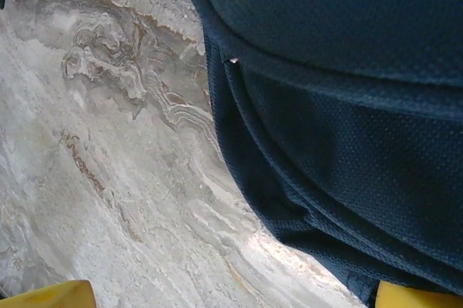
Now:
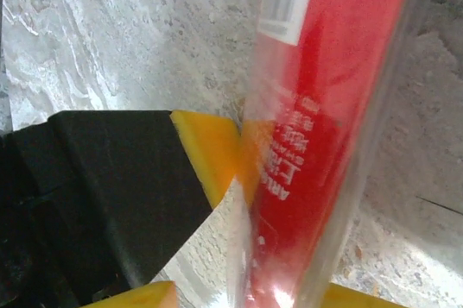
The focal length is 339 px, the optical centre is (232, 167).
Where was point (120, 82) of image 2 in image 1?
[15, 144]
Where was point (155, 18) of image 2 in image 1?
[30, 107]
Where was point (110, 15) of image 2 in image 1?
[9, 108]
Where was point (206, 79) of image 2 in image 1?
[53, 131]
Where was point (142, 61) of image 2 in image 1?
[26, 129]
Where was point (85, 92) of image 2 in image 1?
out of view
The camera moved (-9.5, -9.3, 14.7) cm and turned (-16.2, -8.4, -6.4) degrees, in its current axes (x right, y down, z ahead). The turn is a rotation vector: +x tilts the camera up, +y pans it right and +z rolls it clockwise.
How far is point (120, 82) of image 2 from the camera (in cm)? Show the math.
Match in image 1: (15, 144)
Lens distortion: small
Without the rotation = (15, 144) rotated by (16.2, 8.4, 6.4) degrees = (77, 27)
Shift in y = 27 - 82 = -55 px
Pixels from centre = 27 - 167 = -140 px
Depth = (focal length · move down - pixels from centre · move ahead) / shift = (339 · (-9.3) - (-140) · 14.7) / (-55) = (-3152.7 - (-2058)) / (-55) = -1094.7 / (-55) = 19.9 cm
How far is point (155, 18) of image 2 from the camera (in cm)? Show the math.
Match in image 1: (30, 107)
Lens distortion: small
Without the rotation = (30, 107) rotated by (16.2, 8.4, 6.4) degrees = (89, -12)
Shift in x = 89 - 155 = -66 px
Pixels from centre = 89 - 232 = -143 px
Depth = (focal length · move right - pixels from centre · move ahead) / shift = (339 · (-9.5) - (-143) · 14.7) / (-66) = (-3220.5 - (-2102.1)) / (-66) = -1118.4 / (-66) = 16.9 cm
